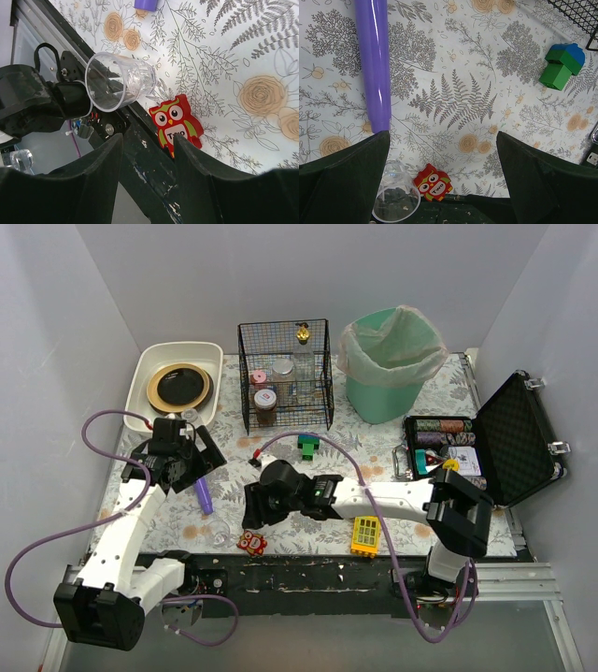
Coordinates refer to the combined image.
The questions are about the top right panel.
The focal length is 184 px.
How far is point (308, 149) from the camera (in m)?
0.245
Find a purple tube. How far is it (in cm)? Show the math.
Location: (373, 65)
Edges: (361, 66), (388, 65)
Size in pixels = sqrt((388 - 361)^2 + (66 - 65)^2) = 27 px
Physical size ≈ 3.1 cm
Distance = focal length * physical size / size in pixels = 184 * 3.1 / 27 = 21.1 cm
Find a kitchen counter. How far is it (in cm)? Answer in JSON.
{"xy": [453, 93], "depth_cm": 29.6}
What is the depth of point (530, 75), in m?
0.340
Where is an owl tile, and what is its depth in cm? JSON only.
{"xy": [433, 182], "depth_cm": 31.9}
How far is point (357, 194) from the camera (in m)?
0.095
